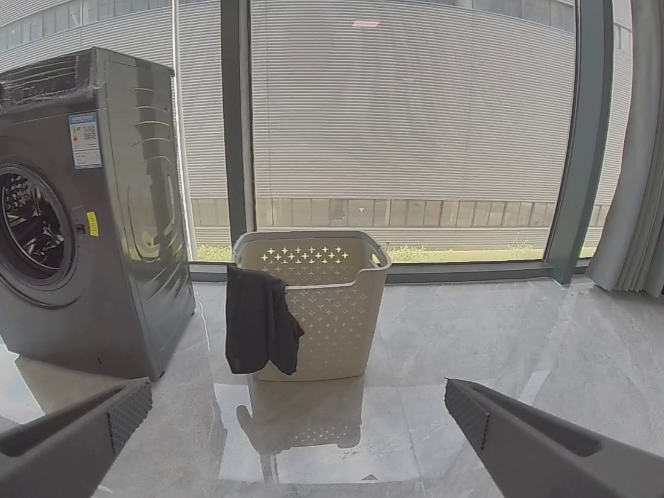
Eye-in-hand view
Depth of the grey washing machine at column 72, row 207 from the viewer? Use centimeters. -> Approx. 60 cm.
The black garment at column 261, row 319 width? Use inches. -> Approx. 6 in.
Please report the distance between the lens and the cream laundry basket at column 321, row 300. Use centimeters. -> Approx. 70 cm.
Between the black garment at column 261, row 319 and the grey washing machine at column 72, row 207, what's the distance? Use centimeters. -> Approx. 48 cm.
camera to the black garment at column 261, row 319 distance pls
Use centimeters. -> Approx. 67 cm.
